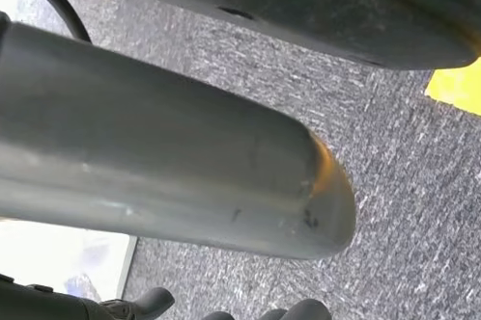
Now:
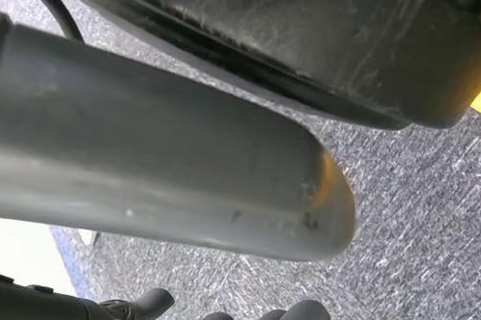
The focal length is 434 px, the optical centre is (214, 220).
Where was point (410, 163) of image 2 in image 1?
[430, 181]
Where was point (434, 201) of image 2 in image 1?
[463, 216]
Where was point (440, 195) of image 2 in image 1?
[469, 208]
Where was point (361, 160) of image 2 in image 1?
[379, 186]
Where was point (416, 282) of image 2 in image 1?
[462, 304]
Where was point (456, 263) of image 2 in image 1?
out of view
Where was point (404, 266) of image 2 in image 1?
[445, 288]
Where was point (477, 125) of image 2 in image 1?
out of view
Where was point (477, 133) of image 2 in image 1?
out of view
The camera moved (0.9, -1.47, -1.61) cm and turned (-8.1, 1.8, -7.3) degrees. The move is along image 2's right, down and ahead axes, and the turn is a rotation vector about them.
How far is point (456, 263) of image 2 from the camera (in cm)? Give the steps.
Same point in image 1: out of view, so can't triangulate
Depth ≈ 45.0 cm
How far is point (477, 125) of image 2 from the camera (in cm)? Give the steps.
Same point in image 1: out of view, so can't triangulate
Depth ≈ 43.4 cm
